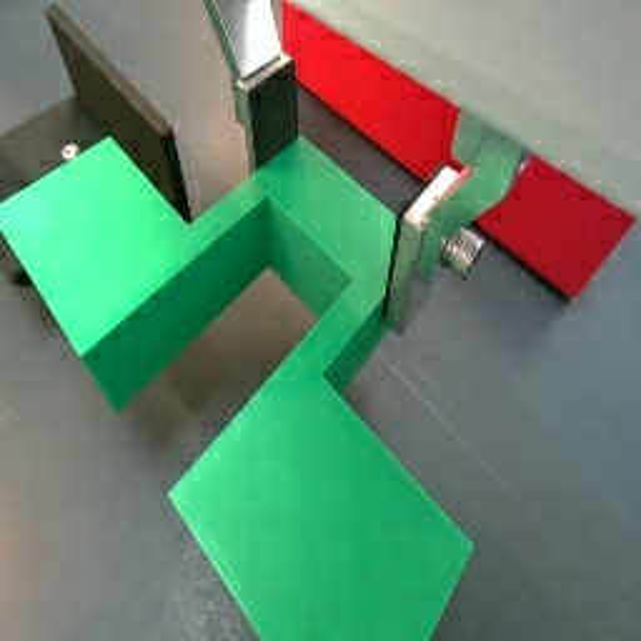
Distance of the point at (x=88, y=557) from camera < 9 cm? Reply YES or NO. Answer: NO.
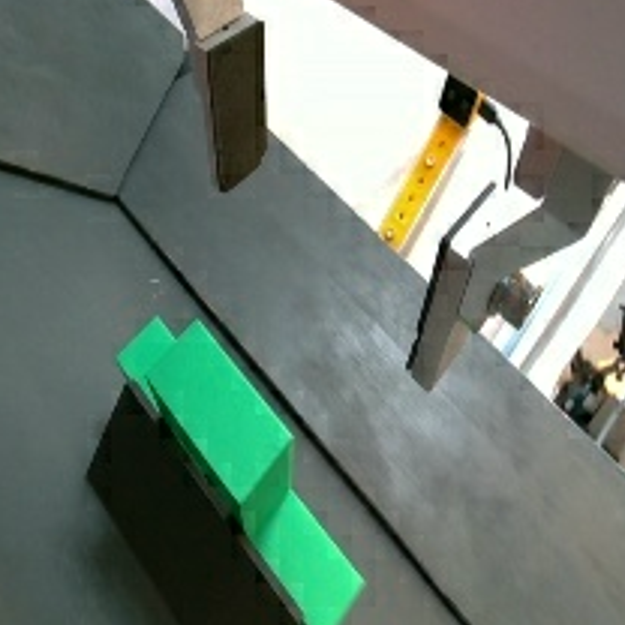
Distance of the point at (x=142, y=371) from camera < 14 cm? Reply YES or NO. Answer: NO.
